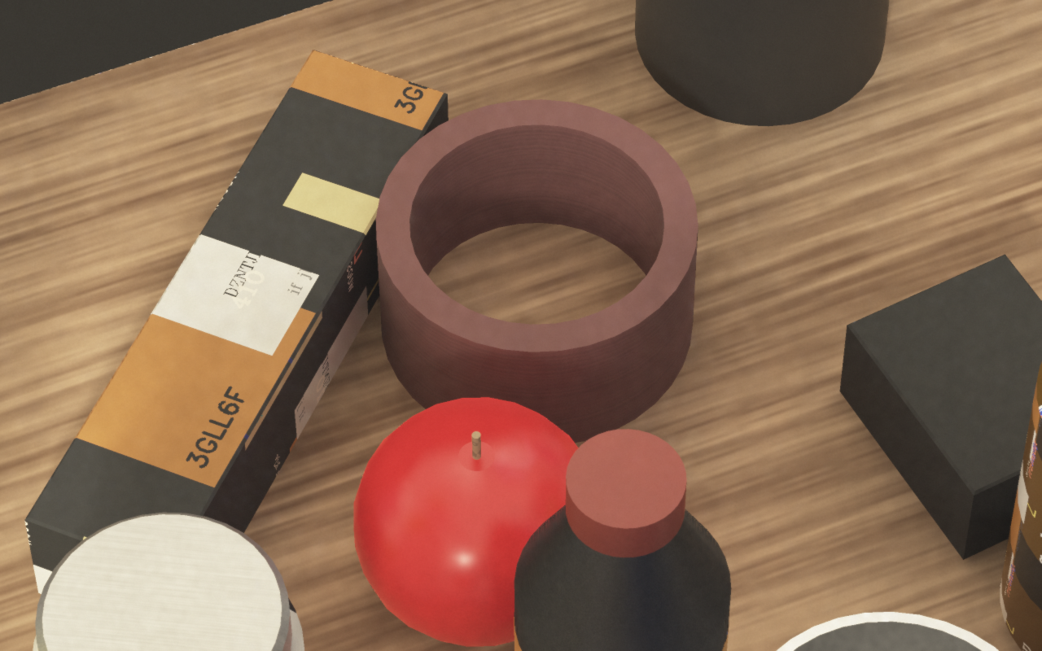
Query: what is distance between the box at <952, 395> and the spot at <435, 299>
Measure in centimetres.
Result: 15.4 cm
Query: Camera-to-box at <952, 395> range in centimetres?
Result: 111.4 cm
Query: What's the distance from my viewpoint to the spot at <435, 299> in centimetres?
Result: 111.9 cm
Query: Find the distance between the spot at <167, 307> and the spot at <533, 409>. Measure in centimetres.
Result: 11.3 cm
Query: If I'm looking through this camera, how far away is the spot at <533, 409> in centimetres?
Result: 113.1 cm
Query: How far back from the lens is the spot at <167, 307> in centimetres?
Result: 112.8 cm
Query: Depth reading at the spot at <556, 396> in centimetres?
Result: 112.6 cm
Query: please estimate depth for the spot at <326, 203>
Measure in centimetres.
Result: 115.2 cm
